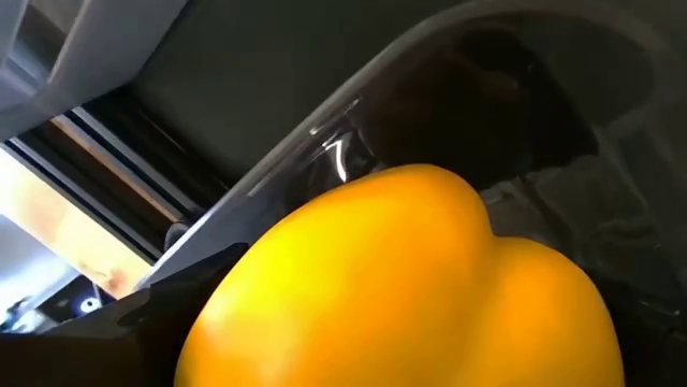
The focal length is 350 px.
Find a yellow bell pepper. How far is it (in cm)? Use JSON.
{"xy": [378, 296], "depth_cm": 5.9}
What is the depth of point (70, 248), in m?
0.264
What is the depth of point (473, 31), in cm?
11.5
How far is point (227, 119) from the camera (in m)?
0.160
